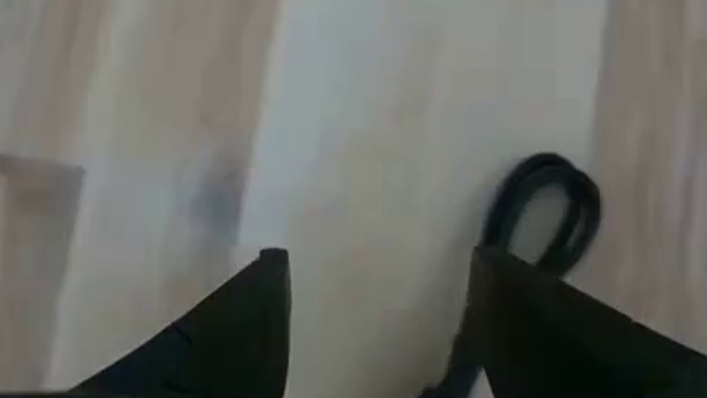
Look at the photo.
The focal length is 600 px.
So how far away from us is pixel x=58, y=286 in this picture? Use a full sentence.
From the look of it, pixel x=58, y=286 is 0.158 m from the camera.
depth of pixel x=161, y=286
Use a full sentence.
In this image, the depth of pixel x=161, y=286 is roughly 0.159 m.
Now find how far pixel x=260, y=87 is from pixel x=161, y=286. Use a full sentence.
The estimated distance from pixel x=260, y=87 to pixel x=161, y=286 is 0.060 m.
